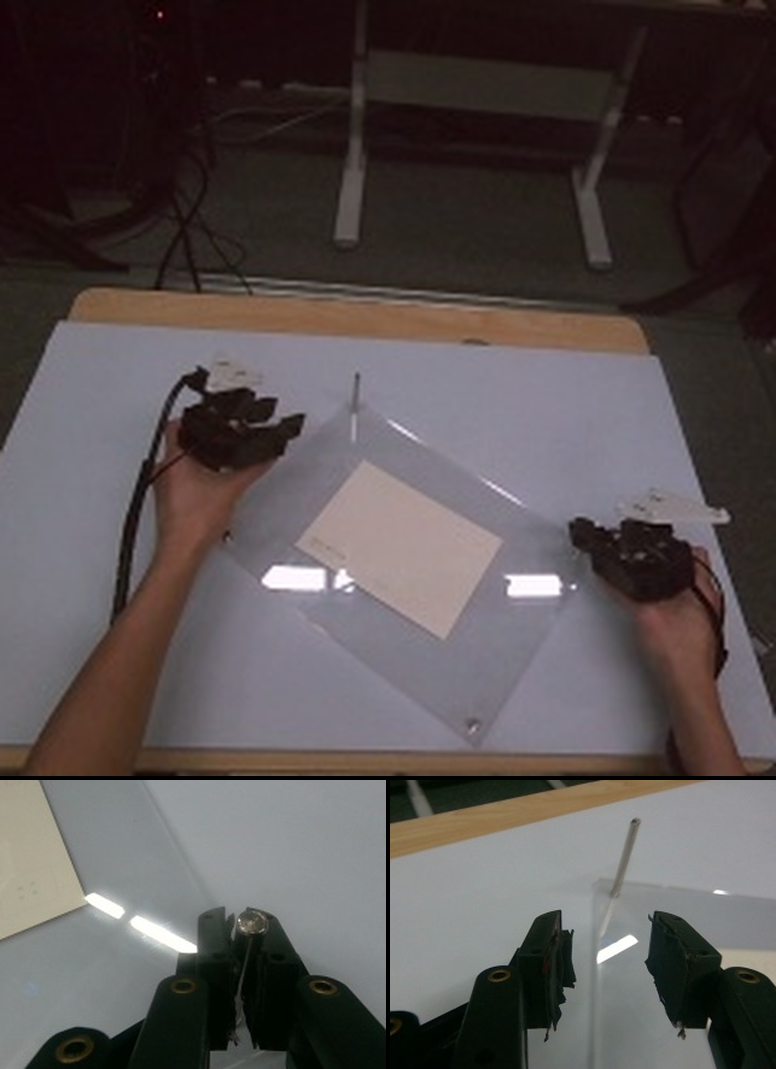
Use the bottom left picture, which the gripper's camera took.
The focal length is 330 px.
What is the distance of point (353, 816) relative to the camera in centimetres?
18.1

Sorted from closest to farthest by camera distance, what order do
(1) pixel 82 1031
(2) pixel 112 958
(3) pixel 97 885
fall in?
(1) pixel 82 1031, (2) pixel 112 958, (3) pixel 97 885

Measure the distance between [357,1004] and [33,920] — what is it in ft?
0.463

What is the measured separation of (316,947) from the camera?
0.457 ft

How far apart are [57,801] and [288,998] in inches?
7.44

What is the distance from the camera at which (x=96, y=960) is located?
141mm

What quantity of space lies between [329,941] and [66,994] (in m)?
0.114

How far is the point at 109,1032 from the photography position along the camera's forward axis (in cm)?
12.4

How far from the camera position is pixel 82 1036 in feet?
0.205

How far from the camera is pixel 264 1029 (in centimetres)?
8.0

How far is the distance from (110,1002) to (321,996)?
88mm

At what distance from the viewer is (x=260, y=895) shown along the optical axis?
0.155m

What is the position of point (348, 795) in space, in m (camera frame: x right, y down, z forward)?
(0.094, -0.078, 0.191)

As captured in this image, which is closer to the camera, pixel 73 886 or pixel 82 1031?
pixel 82 1031

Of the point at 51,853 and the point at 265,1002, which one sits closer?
the point at 265,1002

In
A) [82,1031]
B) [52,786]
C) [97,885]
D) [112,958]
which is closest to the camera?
[82,1031]

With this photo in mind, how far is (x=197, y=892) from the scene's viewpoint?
0.158 m

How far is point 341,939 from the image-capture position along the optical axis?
5.53 inches

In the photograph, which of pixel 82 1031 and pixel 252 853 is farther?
pixel 252 853

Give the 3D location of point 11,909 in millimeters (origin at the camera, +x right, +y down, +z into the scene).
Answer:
(-88, -8, 158)

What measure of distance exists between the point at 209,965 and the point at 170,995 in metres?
0.013

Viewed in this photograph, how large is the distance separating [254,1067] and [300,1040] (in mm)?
49

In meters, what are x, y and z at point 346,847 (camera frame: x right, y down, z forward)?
(0.082, -0.041, 0.169)
